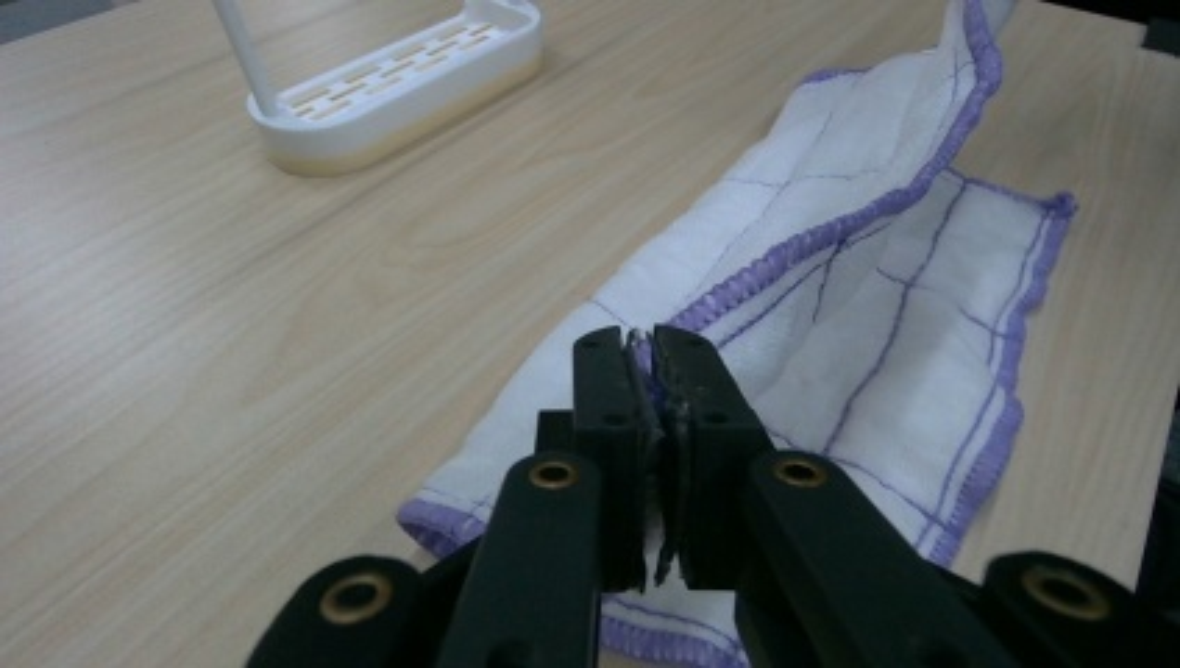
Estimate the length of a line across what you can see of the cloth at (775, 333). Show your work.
Physical span ≈ 14.5 cm
Edges: (672, 229), (967, 528)
Apparent span = sqrt((967 - 672)^2 + (528 - 229)^2) = 420 px
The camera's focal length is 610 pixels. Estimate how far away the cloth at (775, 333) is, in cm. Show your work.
Depth = focal length * physical span / apparent span = 610 * 14.5 / 420 = 21.1 cm
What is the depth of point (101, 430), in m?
0.192
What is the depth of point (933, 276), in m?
0.229
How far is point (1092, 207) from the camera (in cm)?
26.7
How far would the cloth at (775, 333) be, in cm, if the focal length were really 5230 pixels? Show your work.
Depth = focal length * physical span / apparent span = 5230 * 14.5 / 420 = 180.6 cm
